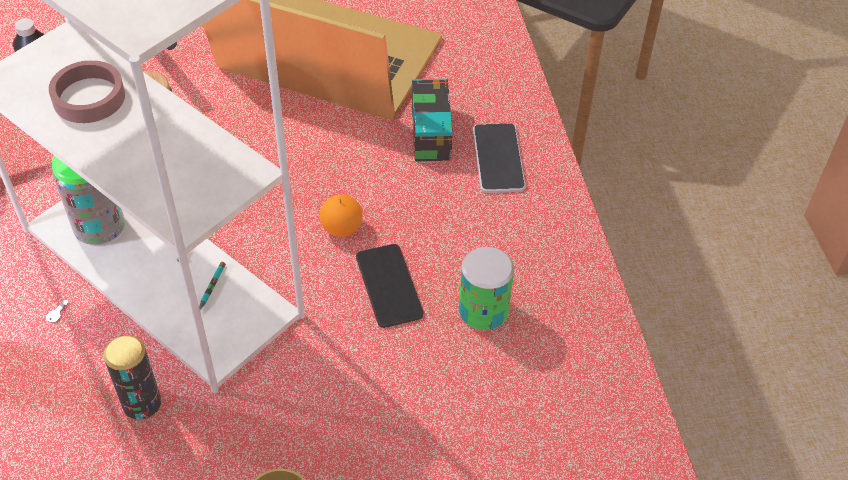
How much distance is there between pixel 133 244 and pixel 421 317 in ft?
1.497

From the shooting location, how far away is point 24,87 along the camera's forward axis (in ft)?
4.886

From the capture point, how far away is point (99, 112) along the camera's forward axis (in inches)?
56.83

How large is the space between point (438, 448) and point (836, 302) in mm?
1272

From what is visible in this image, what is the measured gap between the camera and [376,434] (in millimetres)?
1524

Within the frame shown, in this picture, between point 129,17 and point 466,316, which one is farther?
point 466,316

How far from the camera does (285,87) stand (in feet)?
6.371

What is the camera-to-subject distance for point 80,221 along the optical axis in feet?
5.441

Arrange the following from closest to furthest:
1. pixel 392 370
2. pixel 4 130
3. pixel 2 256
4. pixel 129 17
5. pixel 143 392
pixel 129 17
pixel 143 392
pixel 392 370
pixel 2 256
pixel 4 130

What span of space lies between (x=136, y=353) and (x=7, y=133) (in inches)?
24.60

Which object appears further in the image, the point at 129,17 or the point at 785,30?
the point at 785,30

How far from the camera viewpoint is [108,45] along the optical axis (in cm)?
111.0

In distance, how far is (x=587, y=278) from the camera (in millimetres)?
1697

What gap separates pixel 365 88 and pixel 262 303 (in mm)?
422

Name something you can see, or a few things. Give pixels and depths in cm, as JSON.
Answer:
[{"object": "pen", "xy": [212, 284], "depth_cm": 165.3}, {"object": "phone", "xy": [389, 285], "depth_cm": 167.2}]

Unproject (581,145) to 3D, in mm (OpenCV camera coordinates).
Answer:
(362, -217, 2579)

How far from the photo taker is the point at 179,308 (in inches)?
64.39

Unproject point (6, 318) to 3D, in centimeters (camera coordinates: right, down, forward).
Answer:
(-60.8, 11.4, 163.3)
